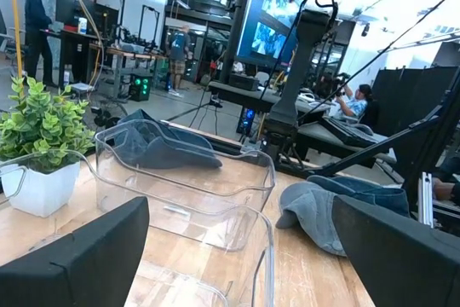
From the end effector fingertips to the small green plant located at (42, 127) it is 279 millimetres.
